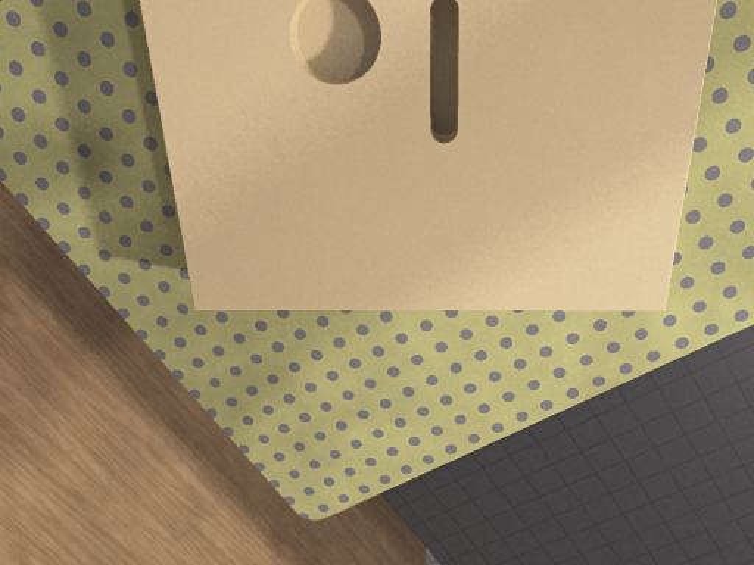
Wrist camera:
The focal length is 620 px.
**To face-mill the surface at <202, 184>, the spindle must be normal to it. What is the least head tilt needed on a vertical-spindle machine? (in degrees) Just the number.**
0

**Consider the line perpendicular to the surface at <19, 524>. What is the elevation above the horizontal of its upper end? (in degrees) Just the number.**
0

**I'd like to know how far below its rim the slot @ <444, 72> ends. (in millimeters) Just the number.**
16

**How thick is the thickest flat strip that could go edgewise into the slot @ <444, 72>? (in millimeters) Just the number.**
10

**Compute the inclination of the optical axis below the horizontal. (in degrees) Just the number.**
65

